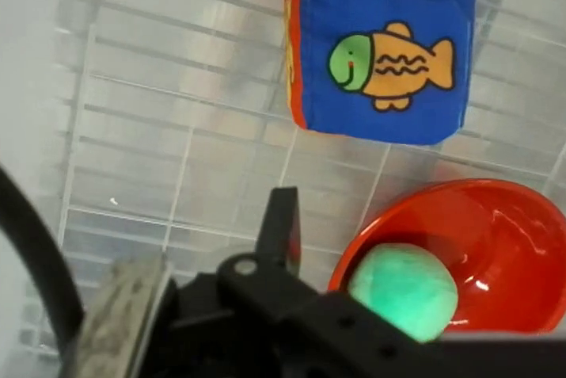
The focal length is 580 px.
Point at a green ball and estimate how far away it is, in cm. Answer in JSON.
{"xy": [405, 291], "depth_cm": 36.6}
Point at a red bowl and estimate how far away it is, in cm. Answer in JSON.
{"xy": [510, 254], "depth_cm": 41.2}
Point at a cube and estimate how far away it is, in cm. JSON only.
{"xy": [387, 49], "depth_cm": 25.2}
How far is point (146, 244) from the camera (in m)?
0.371
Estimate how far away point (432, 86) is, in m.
0.257
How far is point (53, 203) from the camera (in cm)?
34.8
